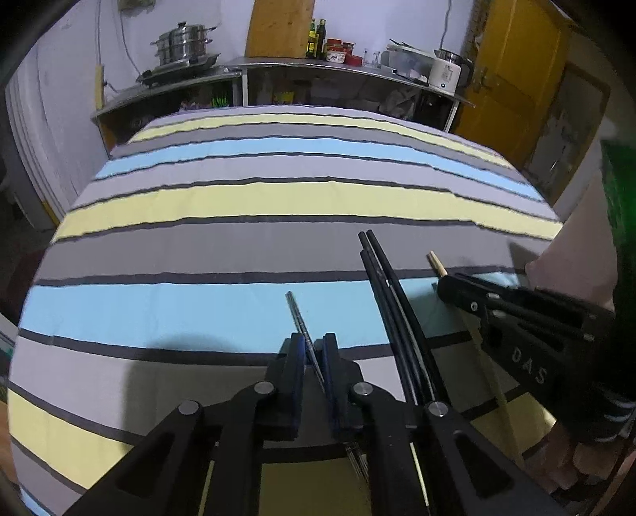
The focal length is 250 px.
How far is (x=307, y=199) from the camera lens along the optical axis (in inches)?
7.52

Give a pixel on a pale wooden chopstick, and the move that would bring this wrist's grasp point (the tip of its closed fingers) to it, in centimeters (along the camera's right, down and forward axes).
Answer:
(435, 264), offset (9.0, -4.4, 3.6)

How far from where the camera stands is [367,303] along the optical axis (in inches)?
5.68

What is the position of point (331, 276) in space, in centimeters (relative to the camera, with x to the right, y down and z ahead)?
(1.0, -0.1, 15.3)

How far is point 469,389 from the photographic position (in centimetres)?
11.6

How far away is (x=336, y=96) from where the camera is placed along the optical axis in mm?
1076

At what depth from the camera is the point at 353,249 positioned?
16.7 cm

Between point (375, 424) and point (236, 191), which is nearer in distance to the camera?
point (375, 424)

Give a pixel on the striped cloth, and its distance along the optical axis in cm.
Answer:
(238, 198), 18.6 cm

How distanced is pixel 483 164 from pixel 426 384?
405 millimetres

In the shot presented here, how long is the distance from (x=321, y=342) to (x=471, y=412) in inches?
4.09

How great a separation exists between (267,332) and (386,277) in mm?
84

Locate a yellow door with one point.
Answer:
(516, 79)

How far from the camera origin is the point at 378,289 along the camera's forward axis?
15.0 cm

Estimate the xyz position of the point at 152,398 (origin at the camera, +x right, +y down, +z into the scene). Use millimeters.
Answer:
(-87, 65, 97)

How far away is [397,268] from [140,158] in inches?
12.45

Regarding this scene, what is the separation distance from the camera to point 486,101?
844 millimetres

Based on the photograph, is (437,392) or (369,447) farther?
(437,392)

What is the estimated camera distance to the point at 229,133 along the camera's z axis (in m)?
0.260

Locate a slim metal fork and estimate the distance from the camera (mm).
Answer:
[296,313], 136 mm

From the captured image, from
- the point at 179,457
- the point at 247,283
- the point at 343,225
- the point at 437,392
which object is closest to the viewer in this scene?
the point at 179,457
